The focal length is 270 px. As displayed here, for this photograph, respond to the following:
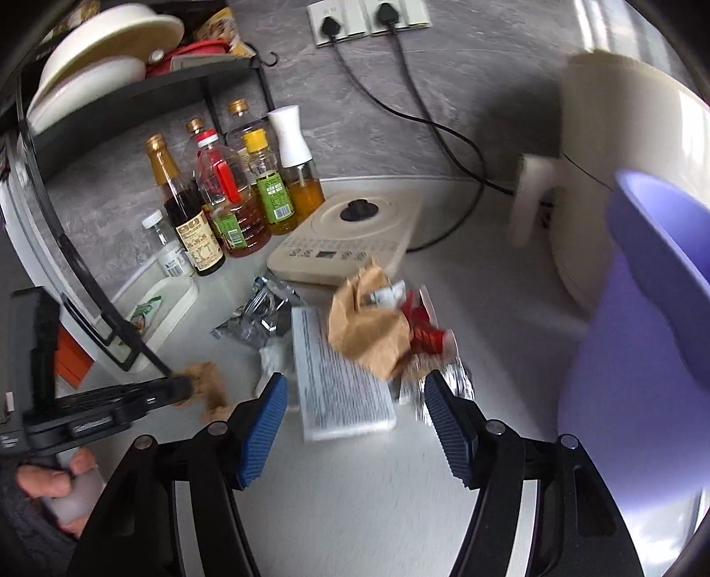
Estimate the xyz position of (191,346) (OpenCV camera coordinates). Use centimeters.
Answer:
(-20.3, 5.2, 29.0)

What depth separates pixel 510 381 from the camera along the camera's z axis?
0.616ft

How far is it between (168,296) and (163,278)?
9.4 centimetres

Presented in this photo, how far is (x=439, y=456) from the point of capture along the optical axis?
0.16 metres

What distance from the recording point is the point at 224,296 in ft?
1.15

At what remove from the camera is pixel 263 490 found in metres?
0.16

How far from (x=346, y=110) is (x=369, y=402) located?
16.64 inches

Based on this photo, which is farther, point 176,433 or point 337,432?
point 176,433

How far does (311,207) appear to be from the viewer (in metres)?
0.44

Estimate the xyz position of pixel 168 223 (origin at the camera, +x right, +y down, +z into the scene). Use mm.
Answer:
(-312, -136, 362)

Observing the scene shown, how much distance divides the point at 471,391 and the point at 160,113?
614mm

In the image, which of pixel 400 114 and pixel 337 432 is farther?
pixel 400 114

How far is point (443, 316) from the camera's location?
252 mm

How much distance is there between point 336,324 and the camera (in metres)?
0.18

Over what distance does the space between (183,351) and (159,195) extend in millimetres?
316

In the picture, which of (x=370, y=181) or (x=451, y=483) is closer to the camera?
(x=451, y=483)

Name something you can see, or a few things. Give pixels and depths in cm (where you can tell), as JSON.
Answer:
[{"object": "printed box", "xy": [337, 381], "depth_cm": 17.9}, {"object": "cream cooker", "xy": [350, 235], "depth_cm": 34.2}, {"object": "purple bin", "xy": [643, 355]}]

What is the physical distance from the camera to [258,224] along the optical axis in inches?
16.34
